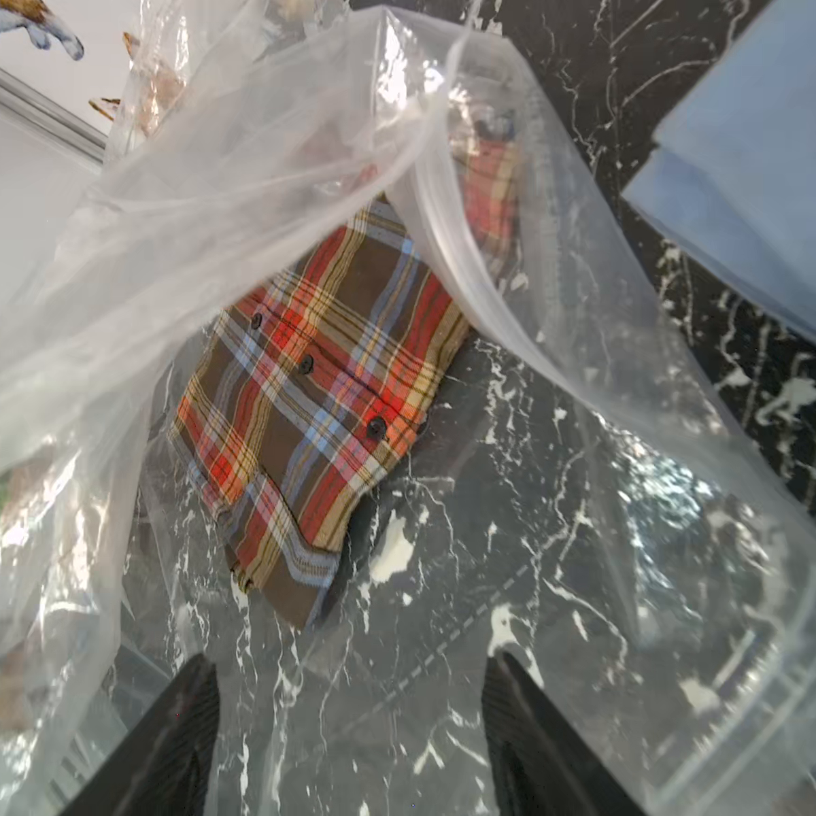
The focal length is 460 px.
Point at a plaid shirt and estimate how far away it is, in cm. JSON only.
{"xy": [328, 355], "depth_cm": 29.3}
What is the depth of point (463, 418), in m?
0.26
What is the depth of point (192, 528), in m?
0.43
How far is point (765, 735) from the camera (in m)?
0.16
